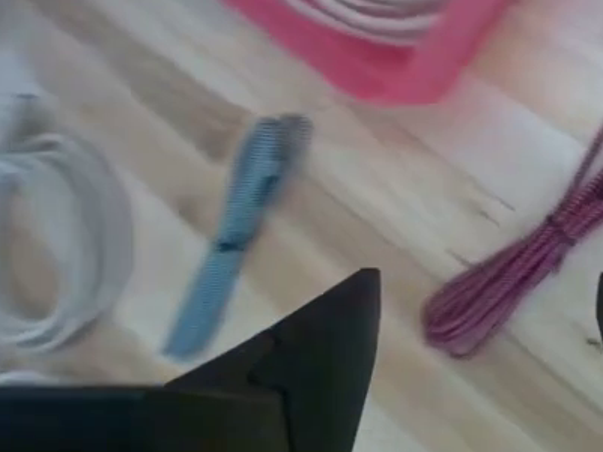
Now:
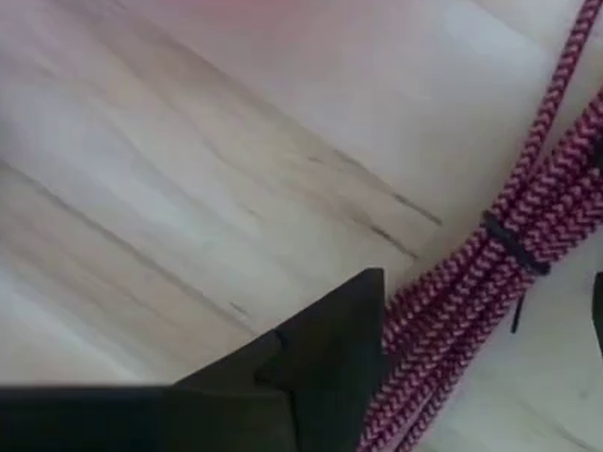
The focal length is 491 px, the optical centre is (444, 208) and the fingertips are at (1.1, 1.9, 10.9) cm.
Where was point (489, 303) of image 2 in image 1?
[544, 256]
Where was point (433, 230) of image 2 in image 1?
[509, 213]
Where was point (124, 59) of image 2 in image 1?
[376, 134]
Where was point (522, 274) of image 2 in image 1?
[562, 244]
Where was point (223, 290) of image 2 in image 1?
[408, 245]
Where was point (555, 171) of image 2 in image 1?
[580, 198]
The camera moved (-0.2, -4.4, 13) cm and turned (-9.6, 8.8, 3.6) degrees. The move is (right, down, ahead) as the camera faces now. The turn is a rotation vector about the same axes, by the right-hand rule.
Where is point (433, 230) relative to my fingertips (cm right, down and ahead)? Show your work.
In image 1: (509, 213)
Lens distortion: small
Without the rotation = (509, 213) rotated by (9.6, -8.8, -3.6) degrees = (431, 129)
Shift in y = 129 - 230 = -101 px
Pixels from centre = 129 - 208 = -79 px
Depth = (focal length * move down - pixels from centre * move ahead) / shift = (491 * (-4.4) - (-79) * 13) / (-101) = (-2160.4 - (-1027)) / (-101) = -1133.4 / (-101) = 11.2 cm
Right of the camera = (x - centre x) * depth / focal length = (433 - 444) * 11.2 / 491 = -0.3 cm
Down from the camera = (y - centre y) * depth / focal length = (230 - 208) * 11.2 / 491 = 0.5 cm
From the fingertips = (right, down, depth) - fingertips = (-0.3, 0.5, 11.2) - (1.1, 1.9, 10.9) = (-1.4, -1.4, 0.3) cm
If I closed now, would that point be between the fingertips? maybe
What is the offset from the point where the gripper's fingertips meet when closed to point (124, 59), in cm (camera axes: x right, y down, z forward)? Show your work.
In image 1: (376, 134)
Lens distortion: small
Without the rotation = (376, 134) rotated by (9.6, -8.8, -3.6) degrees = (285, 50)
Shift in x = 285 - 124 = 161 px
Pixels from centre = 285 - 444 = -159 px
Depth = (focal length * move right - pixels from centre * move ahead) / shift = (491 * (-0.2) - (-159) * 13) / 161 = (-98.2 - (-2067)) / 161 = 1968.8 / 161 = 12.2 cm
Right of the camera = (x - centre x) * depth / focal length = (124 - 444) * 12.2 / 491 = -8.0 cm
Down from the camera = (y - centre y) * depth / focal length = (59 - 208) * 12.2 / 491 = -3.7 cm
From the fingertips = (right, down, depth) - fingertips = (-8.0, -3.7, 12.2) - (1.1, 1.9, 10.9) = (-9.1, -5.6, 1.3) cm
If I closed now, would that point be between the fingertips? no
